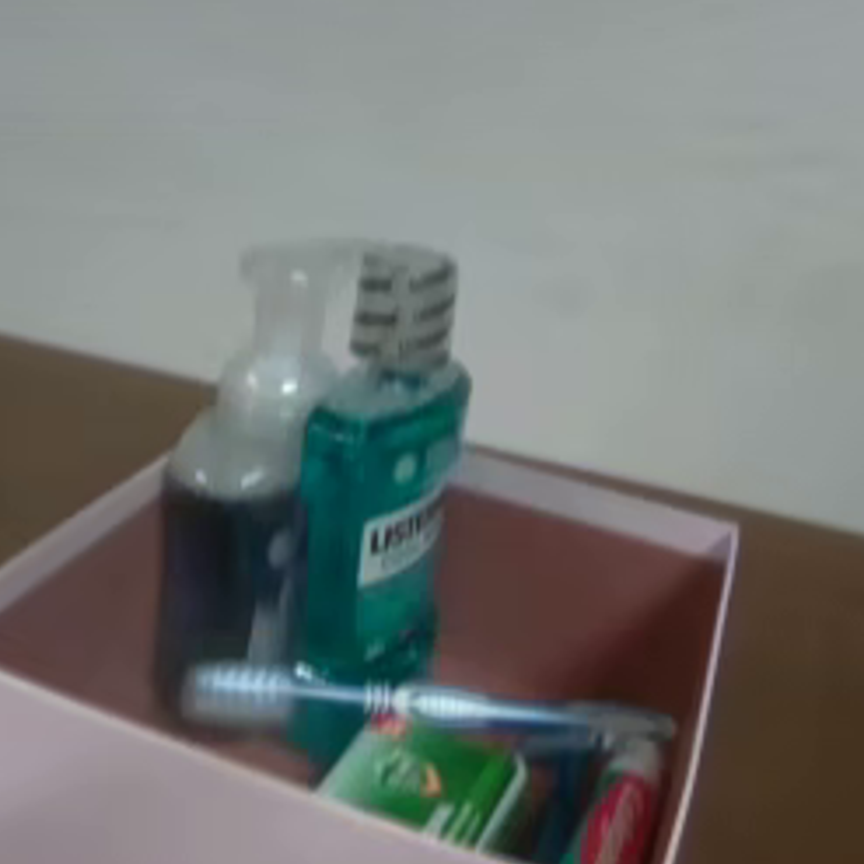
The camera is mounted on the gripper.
The real-world length of the teal Listerine mouthwash bottle located at <386, 428> comes to approximately fifteen centimetres.
The teal Listerine mouthwash bottle located at <386, 428> has a width of five centimetres.
The distance from the camera to the teal Listerine mouthwash bottle located at <386, 428> is thirty-five centimetres.
